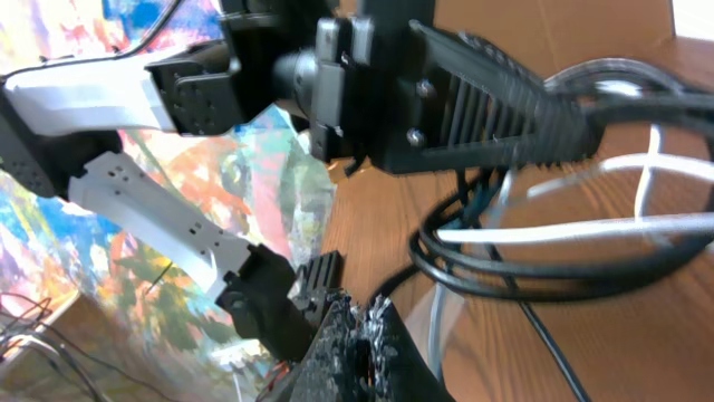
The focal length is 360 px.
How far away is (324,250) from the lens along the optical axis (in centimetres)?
72.2

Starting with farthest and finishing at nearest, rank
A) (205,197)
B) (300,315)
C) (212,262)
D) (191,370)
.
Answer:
(191,370) → (205,197) → (300,315) → (212,262)

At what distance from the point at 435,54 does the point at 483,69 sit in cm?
2.0

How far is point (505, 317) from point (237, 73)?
1.185 feet

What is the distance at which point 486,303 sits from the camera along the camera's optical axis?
42.5 cm

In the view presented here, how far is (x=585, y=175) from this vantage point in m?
0.52

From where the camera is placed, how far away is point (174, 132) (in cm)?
27.3

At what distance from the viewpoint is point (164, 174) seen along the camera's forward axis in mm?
1053

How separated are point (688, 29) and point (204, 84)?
0.92 m

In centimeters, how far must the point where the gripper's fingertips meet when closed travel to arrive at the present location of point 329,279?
50.4

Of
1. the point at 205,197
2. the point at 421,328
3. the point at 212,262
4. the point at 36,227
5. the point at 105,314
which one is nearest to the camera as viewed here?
the point at 212,262

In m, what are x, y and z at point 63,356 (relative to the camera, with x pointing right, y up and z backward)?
(-1.028, -0.558, -1.268)

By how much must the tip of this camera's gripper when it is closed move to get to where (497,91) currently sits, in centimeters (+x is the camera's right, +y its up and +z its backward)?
(5.4, 7.5, -4.0)

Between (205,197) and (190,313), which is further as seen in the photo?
(190,313)

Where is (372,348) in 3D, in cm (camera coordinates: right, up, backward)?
(0.4, -3.0, -7.1)

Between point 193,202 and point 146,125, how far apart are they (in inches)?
34.35

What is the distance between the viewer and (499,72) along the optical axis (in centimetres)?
13.4

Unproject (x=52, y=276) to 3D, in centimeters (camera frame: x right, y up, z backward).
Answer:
(-109.6, -28.3, -130.6)

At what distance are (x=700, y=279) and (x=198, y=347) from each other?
60.40 inches

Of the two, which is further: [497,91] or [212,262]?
[212,262]

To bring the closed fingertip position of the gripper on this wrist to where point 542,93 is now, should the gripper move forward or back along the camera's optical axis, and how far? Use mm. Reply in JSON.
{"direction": "forward", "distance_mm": 31}

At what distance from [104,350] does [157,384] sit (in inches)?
11.85

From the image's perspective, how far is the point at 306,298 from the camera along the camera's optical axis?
562 millimetres

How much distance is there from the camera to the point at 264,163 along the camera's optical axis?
1007mm

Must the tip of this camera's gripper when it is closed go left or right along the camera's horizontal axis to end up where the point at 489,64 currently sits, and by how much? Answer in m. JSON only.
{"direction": "right", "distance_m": 0.051}

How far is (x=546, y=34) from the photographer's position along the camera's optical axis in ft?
2.52

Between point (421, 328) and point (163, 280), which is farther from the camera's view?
point (163, 280)
